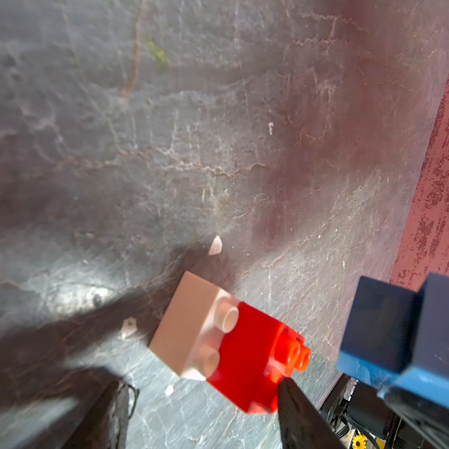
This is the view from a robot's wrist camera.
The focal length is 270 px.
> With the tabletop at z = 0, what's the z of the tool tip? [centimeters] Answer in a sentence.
The fingertips are 2.4 cm off the tabletop.
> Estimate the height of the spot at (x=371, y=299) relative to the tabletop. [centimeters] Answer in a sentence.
Relative to the tabletop, the height of the spot at (x=371, y=299) is 5.7 cm.
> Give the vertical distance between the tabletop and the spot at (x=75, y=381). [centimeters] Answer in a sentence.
The spot at (x=75, y=381) is 0.0 cm above the tabletop.
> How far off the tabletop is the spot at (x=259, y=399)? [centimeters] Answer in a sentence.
Relative to the tabletop, the height of the spot at (x=259, y=399) is 3.8 cm.
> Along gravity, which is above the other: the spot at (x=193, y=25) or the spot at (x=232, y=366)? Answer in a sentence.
The one that's higher is the spot at (x=232, y=366).
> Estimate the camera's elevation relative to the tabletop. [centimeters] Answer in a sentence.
The camera is 7.4 cm above the tabletop.
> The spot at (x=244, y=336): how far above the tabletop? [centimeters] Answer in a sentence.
The spot at (x=244, y=336) is 2.7 cm above the tabletop.
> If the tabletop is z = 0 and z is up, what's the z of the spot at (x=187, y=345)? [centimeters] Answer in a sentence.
Measured up from the tabletop, the spot at (x=187, y=345) is at 1.6 cm.
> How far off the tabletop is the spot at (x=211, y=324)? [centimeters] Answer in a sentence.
The spot at (x=211, y=324) is 1.9 cm above the tabletop.
